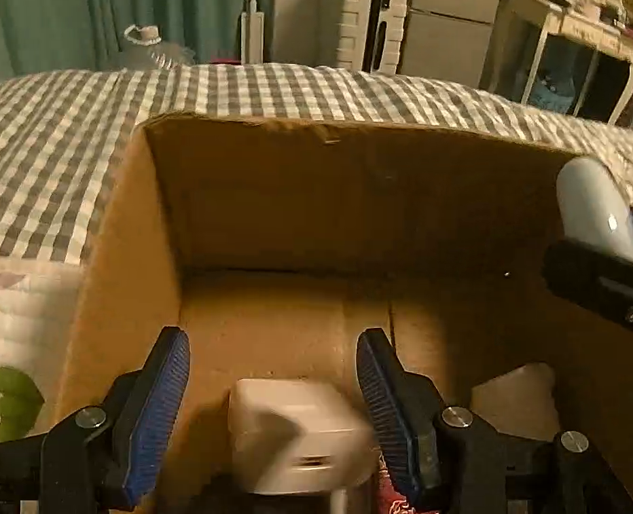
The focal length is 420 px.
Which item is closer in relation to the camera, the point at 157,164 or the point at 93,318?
the point at 93,318

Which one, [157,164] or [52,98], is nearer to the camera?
[157,164]

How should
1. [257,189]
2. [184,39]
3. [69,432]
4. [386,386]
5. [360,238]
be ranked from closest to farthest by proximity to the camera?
[69,432], [386,386], [257,189], [360,238], [184,39]

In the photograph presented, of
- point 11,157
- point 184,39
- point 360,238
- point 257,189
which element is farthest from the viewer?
point 184,39

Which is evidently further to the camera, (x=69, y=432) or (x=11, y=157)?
(x=11, y=157)

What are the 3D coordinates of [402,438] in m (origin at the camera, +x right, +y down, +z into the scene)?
(0.019, 0.038, 0.081)

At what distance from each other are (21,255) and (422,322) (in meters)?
0.235

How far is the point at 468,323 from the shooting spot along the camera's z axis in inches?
9.17

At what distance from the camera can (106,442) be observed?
70 mm

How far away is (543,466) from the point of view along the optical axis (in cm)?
7.0

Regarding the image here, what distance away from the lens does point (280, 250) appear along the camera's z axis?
21.7 cm

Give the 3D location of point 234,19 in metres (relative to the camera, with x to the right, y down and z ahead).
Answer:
(-0.376, -1.155, 1.770)

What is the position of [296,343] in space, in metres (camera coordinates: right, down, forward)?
(-0.010, 0.045, 0.211)

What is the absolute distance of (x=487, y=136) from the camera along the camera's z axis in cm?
16.4

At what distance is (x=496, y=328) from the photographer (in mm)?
234

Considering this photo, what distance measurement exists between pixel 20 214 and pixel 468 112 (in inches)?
15.31

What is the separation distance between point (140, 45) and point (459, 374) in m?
1.390

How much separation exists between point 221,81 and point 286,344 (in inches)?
10.29

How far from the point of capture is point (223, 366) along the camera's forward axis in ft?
0.655

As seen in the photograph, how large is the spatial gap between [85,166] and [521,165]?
0.911ft

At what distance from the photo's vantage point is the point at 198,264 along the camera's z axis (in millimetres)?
218

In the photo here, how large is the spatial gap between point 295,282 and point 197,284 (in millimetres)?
53

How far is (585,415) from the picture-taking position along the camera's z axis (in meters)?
0.170
